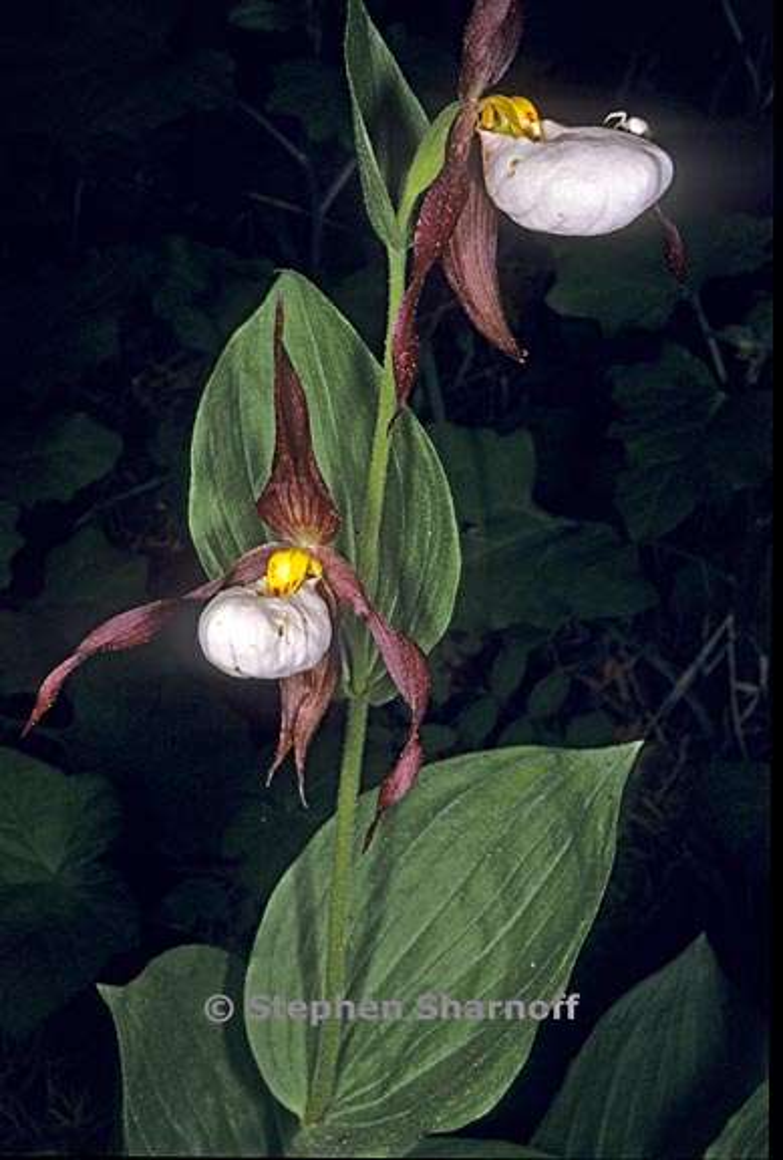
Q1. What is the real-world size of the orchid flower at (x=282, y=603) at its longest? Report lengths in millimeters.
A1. around 77 mm

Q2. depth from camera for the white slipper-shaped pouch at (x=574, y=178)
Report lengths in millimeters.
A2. around 375 mm

